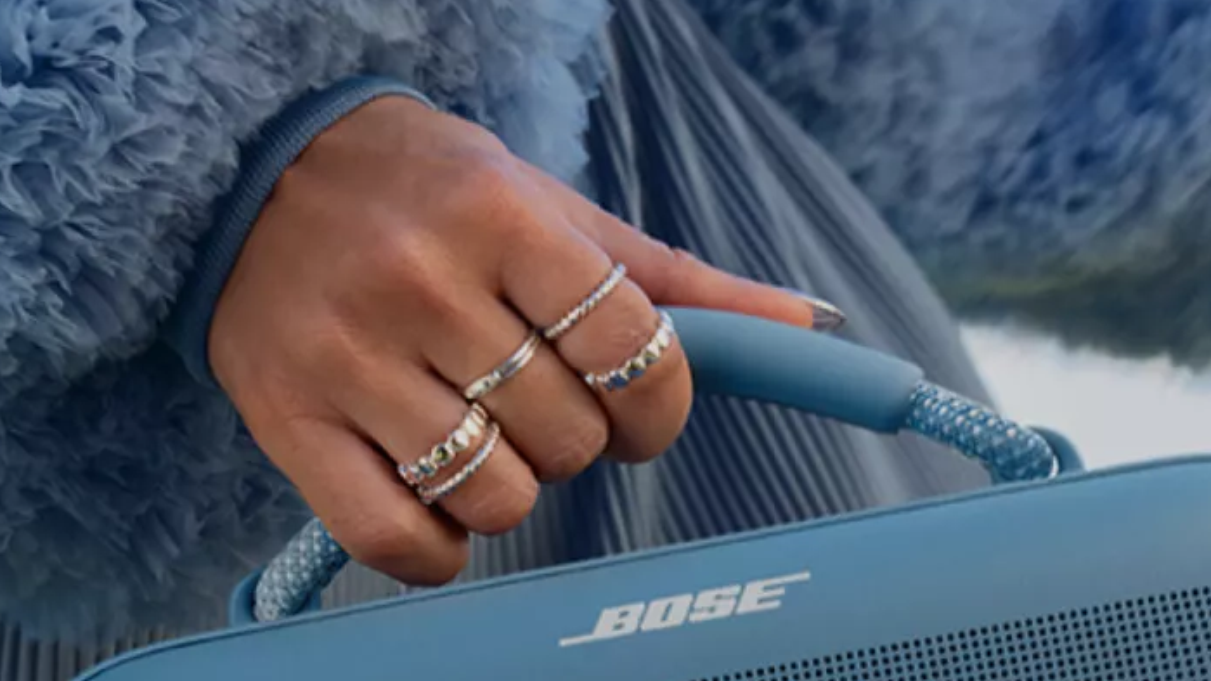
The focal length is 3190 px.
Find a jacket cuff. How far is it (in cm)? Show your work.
Location: (257, 196)
Edge pixels: (170, 350), (347, 80)
Apparent size = sqrt((347 - 170)^2 + (350 - 80)^2) = 323 px
True size: about 5.8 cm
Depth = focal length * true size / apparent size = 3190 * 5.8 / 323 = 57.3 cm
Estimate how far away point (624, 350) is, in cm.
54.9
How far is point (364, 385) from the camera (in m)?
0.549
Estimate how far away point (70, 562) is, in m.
0.605
